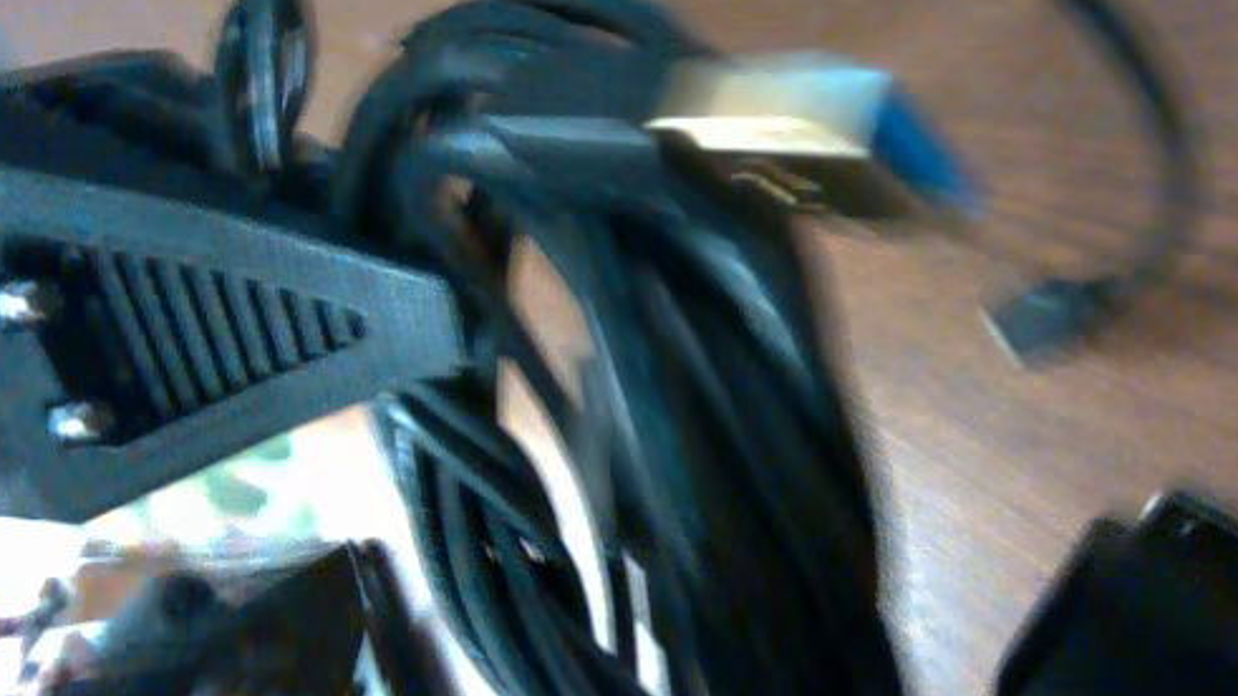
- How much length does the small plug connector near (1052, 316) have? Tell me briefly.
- The real-world length of the small plug connector near (1052, 316) comes to approximately 3.5 cm.
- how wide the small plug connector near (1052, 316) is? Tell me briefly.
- For the small plug connector near (1052, 316), the width is 2.1 cm.
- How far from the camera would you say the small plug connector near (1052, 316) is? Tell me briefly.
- The small plug connector near (1052, 316) has a depth from the camera of 23.2 cm.
